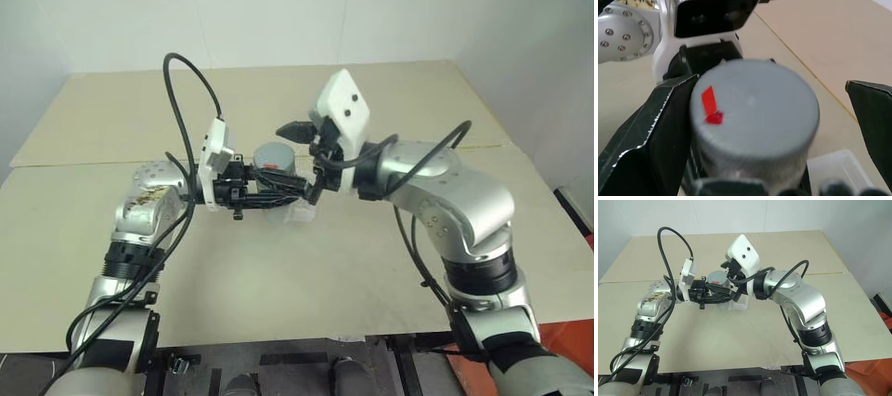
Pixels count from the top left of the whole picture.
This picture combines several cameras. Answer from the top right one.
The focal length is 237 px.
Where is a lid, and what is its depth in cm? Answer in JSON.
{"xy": [755, 107], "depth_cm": 8.0}
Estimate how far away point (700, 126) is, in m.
0.075
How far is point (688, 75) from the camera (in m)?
0.092
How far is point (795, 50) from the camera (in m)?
0.458
